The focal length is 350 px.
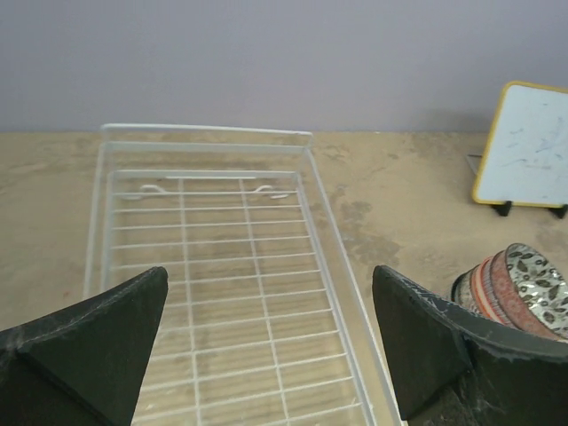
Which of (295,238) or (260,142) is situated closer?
(295,238)

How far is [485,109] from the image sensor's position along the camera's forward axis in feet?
2.473

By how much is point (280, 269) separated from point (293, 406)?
172mm

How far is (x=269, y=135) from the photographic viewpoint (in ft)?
2.093

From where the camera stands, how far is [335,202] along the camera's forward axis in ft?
1.904

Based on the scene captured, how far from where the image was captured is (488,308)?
40.0cm

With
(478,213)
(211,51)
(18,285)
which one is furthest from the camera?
(478,213)

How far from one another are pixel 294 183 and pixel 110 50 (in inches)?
12.90

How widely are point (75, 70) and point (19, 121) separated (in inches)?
5.17

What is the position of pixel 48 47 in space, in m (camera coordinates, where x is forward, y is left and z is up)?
(0.443, 0.312, 0.219)

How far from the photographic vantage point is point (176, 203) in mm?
507

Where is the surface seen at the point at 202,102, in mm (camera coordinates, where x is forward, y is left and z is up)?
(568, 142, 187)

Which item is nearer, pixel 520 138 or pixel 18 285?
pixel 18 285

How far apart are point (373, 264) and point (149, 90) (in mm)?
435

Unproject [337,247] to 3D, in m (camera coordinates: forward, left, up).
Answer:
(0.528, -0.075, -0.048)

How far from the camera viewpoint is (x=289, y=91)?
0.593 m

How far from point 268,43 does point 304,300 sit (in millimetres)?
378

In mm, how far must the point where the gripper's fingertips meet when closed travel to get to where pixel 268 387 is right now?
303

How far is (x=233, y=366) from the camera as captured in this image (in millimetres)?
400

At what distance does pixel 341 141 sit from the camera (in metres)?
0.675

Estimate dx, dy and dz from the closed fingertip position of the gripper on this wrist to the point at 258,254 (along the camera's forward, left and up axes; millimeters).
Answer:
(343, 34, -29)

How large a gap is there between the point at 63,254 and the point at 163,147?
8.69 inches

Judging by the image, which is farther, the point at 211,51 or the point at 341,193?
the point at 341,193

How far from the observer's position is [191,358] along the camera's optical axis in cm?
39.5

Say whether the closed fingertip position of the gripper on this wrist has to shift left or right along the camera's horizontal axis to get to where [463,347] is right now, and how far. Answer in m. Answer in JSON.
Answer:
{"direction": "right", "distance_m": 0.047}

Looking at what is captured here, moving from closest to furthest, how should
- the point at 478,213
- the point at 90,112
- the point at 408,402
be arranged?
the point at 408,402, the point at 90,112, the point at 478,213

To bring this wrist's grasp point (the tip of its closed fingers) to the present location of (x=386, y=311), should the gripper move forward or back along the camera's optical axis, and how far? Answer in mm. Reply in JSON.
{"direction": "back", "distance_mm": 20}
